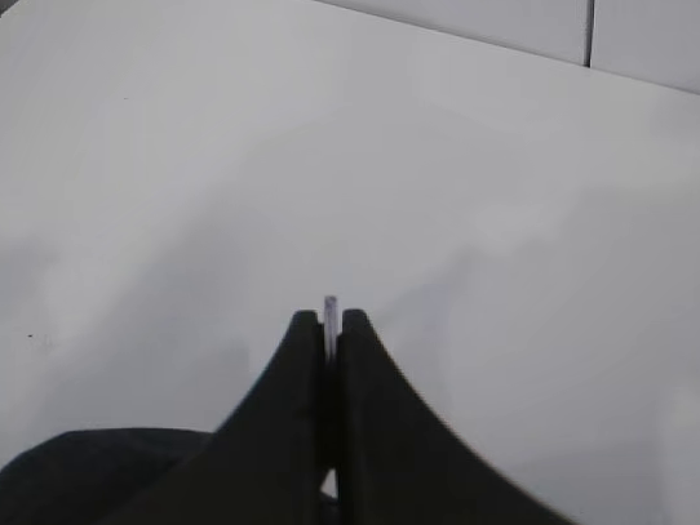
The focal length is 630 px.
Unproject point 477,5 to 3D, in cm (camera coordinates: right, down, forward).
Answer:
(7.8, -15.8, 38.4)

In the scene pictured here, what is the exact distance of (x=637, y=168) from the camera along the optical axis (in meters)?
0.324

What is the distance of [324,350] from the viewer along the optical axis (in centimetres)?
10.1

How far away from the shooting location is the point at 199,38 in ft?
1.627

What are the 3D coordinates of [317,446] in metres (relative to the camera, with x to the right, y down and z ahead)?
(-0.004, 0.023, 0.082)

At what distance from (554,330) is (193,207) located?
22.8 centimetres

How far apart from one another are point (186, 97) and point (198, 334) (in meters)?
0.201

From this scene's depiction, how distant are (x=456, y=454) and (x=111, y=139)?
0.440 metres

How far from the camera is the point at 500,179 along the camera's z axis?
1.126ft

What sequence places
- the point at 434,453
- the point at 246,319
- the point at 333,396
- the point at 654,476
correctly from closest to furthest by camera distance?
the point at 434,453
the point at 333,396
the point at 654,476
the point at 246,319

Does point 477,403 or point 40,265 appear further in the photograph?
point 40,265

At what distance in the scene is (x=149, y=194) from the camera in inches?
16.34

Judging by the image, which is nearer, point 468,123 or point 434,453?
point 434,453

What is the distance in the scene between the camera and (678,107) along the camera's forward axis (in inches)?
13.17

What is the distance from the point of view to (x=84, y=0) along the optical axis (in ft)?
1.917

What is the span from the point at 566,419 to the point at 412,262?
105 millimetres

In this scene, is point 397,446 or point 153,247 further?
point 153,247

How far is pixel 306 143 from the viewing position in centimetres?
40.0

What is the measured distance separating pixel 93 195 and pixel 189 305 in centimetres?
13.1

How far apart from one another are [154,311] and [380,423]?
304mm

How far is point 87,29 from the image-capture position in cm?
55.5

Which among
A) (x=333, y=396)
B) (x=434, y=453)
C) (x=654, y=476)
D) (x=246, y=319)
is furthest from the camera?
(x=246, y=319)

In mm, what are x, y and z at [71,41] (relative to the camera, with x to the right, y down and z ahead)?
(-247, -196, 550)
